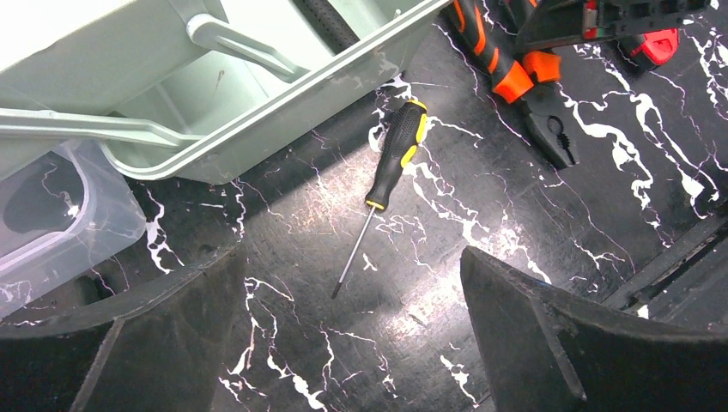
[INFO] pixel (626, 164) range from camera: 11.7 inches
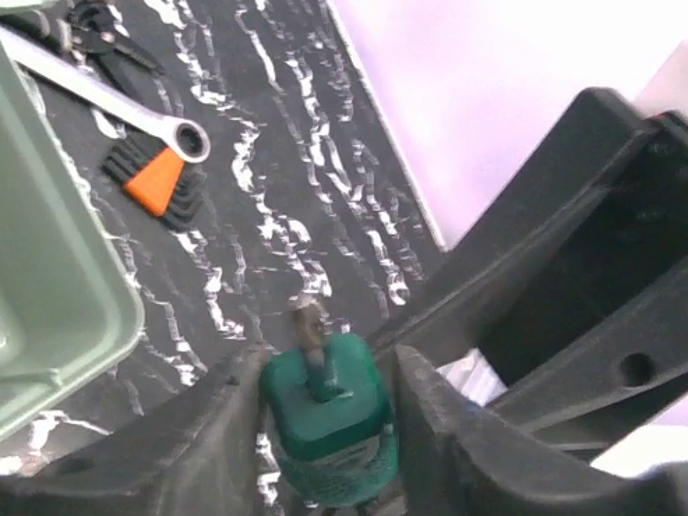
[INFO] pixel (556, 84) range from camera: 26.1 inches
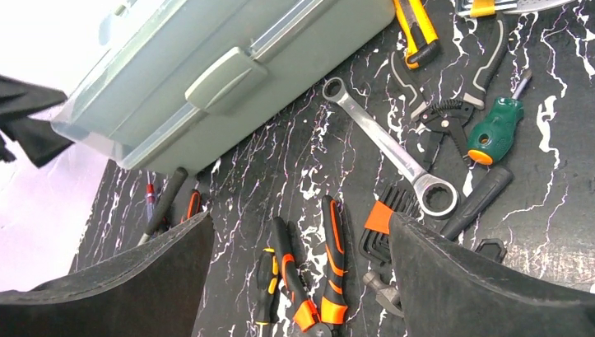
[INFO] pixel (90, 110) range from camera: 16.2 inches
